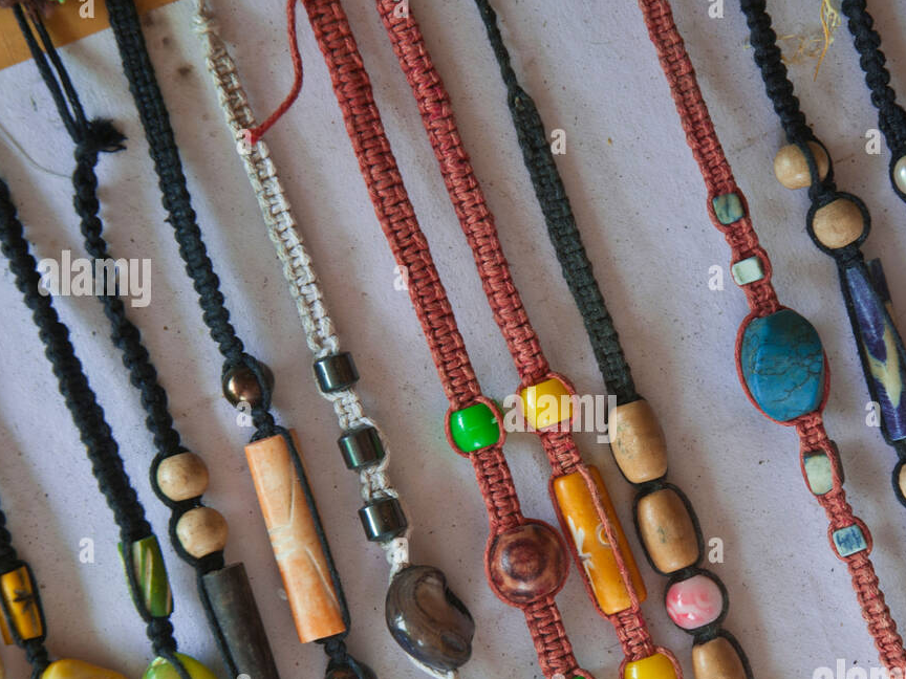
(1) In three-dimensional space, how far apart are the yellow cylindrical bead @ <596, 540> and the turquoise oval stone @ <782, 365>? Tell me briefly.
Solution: ~0.040 metres
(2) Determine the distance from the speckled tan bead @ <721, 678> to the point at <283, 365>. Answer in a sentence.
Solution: The distance is about 0.086 metres.
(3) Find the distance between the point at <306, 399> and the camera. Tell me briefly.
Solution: About 0.194 metres from the camera.
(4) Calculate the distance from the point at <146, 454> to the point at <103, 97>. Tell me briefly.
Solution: Around 0.057 metres.
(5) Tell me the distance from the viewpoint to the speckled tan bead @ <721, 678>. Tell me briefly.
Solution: Around 0.191 metres.
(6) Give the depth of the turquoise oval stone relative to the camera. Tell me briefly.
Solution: About 0.187 metres.
